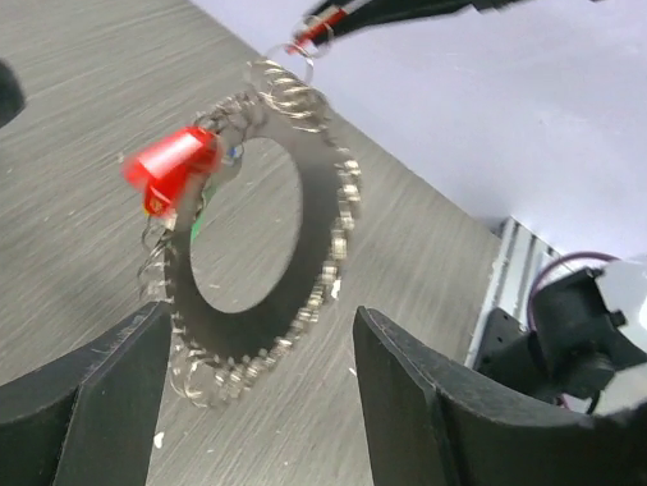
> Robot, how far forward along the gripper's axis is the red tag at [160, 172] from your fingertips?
10.6 centimetres
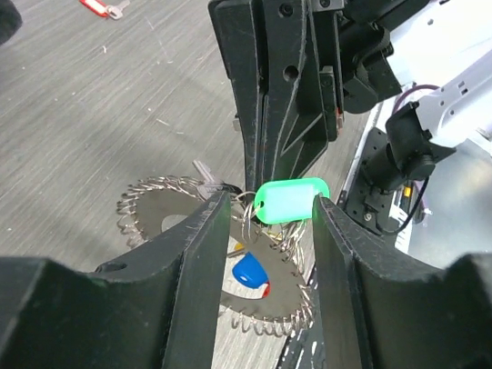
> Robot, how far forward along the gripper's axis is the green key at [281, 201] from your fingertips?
1.9 centimetres
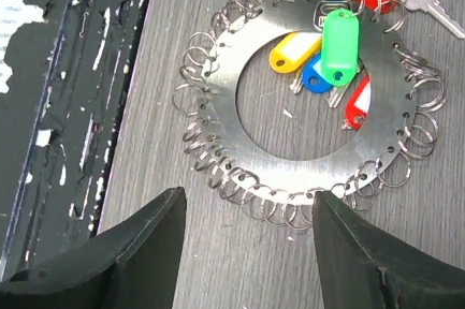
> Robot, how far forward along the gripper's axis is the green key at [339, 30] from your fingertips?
14.5 centimetres
